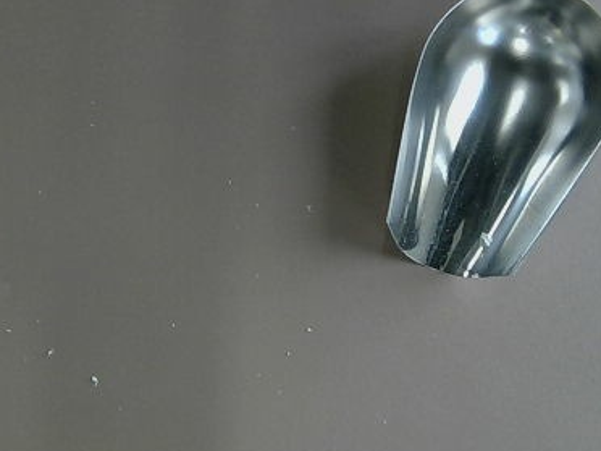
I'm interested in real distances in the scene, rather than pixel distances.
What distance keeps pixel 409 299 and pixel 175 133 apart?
15.0 centimetres

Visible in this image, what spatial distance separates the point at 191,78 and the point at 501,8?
6.33 inches

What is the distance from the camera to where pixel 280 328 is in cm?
39.0

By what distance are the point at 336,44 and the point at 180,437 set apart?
220 millimetres

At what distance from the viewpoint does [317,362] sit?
0.390m

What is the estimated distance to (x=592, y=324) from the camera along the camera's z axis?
1.267 feet

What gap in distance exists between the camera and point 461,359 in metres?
0.388

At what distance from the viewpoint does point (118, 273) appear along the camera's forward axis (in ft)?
1.287

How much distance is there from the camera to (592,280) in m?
0.386

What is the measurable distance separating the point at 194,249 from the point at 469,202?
0.471 ft

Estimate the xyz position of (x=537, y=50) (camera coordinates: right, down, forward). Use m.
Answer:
(0.117, -0.086, 0.363)

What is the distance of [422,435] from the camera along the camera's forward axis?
38.8cm

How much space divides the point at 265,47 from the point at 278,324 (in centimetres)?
14.5

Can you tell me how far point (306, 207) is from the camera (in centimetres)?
39.0

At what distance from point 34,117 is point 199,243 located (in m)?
0.109

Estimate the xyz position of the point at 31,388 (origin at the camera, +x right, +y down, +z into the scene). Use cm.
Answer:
(-13.8, 8.4, 39.3)

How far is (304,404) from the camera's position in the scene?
39.0 centimetres

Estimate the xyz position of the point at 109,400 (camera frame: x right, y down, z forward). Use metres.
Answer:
(-0.099, 0.090, 0.392)
